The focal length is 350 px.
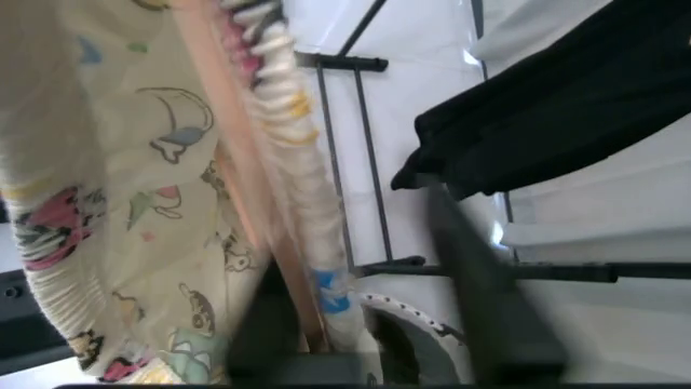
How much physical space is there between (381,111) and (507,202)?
647mm

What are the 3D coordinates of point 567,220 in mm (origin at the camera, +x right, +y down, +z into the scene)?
(809, 96, 1231)

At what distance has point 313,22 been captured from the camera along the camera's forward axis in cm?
123.8

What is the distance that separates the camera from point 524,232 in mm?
1305

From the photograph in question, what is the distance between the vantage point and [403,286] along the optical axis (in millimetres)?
1191

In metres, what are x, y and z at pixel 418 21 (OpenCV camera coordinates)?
(0.322, -0.718, 1.440)

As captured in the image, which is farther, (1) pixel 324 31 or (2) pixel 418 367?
(1) pixel 324 31

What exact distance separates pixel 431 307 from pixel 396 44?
1003 millimetres

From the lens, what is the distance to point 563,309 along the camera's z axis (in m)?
1.205

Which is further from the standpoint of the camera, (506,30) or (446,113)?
(506,30)

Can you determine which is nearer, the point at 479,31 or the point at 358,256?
the point at 358,256

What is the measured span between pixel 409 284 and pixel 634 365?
0.685 m

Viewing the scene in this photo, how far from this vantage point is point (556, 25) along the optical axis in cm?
123.9

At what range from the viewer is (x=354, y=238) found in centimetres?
115.5

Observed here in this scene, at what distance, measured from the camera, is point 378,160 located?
1244 mm

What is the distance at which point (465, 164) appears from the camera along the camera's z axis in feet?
1.956

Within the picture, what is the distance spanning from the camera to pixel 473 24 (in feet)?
5.059

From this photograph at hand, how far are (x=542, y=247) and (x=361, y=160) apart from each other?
0.723 m

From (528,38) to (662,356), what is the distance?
1123mm

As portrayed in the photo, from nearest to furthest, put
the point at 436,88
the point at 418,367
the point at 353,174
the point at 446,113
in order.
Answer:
the point at 446,113
the point at 418,367
the point at 353,174
the point at 436,88

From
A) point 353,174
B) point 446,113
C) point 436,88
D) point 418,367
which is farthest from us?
point 436,88

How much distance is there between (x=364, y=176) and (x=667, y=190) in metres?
0.869

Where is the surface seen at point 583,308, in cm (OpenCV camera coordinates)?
(80.7, 38.0, 114.0)
